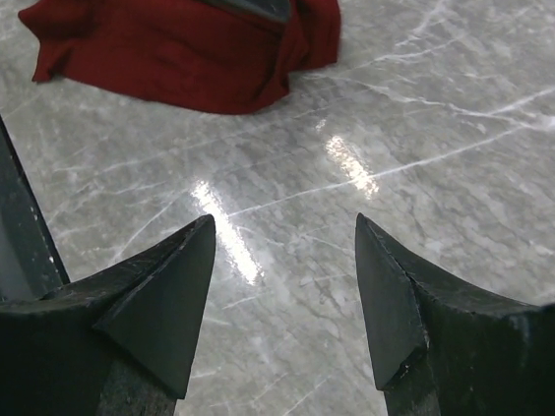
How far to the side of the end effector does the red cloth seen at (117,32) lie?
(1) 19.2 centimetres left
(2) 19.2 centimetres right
(1) 19.2 centimetres left
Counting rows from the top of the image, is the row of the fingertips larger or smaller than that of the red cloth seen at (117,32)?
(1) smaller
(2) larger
(2) larger
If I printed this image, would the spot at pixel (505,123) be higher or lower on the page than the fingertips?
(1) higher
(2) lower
(1) higher
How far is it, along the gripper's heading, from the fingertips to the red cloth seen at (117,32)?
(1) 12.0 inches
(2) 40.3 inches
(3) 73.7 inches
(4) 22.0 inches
(1) 12.0 inches
